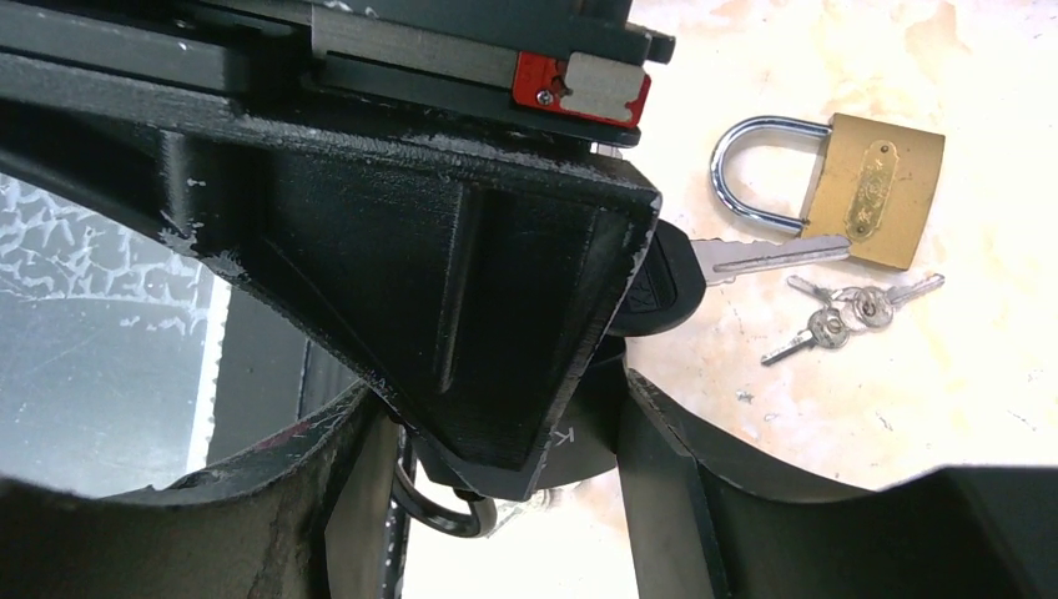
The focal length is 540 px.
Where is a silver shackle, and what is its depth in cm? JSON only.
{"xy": [776, 124], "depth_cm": 26.8}
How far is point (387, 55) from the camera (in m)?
0.072
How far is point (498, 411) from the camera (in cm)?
10.1
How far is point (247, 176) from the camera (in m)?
0.076
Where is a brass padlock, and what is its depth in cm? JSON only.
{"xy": [868, 202], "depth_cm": 25.0}
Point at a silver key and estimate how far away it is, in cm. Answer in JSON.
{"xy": [825, 336], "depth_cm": 26.1}
